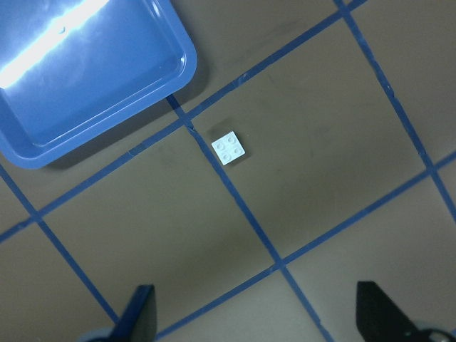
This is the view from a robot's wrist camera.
> Teleop check — nudging the hand 10 cm forward, would it still be short of the tray near (84, 64)? True or false?
true
> Measure the sideways offset of the tray near (84, 64) from the jaws.
left 19.3 cm
